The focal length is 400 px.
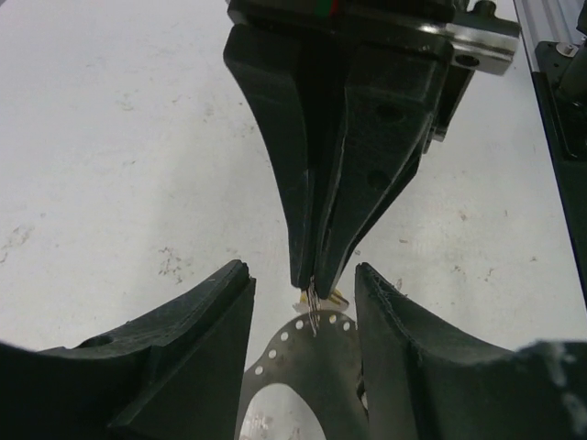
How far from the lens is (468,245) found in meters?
0.35

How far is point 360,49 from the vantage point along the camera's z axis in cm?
9.9

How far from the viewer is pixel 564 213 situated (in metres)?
0.36

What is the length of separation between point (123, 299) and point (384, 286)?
0.898 ft

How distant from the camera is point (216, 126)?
0.43 meters

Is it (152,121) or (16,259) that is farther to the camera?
(152,121)

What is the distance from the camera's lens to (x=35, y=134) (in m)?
0.43

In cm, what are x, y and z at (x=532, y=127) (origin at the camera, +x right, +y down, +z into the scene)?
(26.4, -10.2, 42.3)

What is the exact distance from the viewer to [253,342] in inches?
12.05

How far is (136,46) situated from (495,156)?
44.7 cm

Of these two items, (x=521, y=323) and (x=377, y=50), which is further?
(x=521, y=323)

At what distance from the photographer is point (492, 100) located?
1.464 ft

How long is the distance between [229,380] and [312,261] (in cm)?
7.4

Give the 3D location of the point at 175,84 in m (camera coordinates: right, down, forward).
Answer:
(-0.136, -0.156, 0.467)

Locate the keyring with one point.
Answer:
(332, 376)

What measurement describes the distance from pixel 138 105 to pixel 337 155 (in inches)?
14.99

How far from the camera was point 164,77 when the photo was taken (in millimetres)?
475

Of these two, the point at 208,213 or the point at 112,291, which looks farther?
the point at 208,213
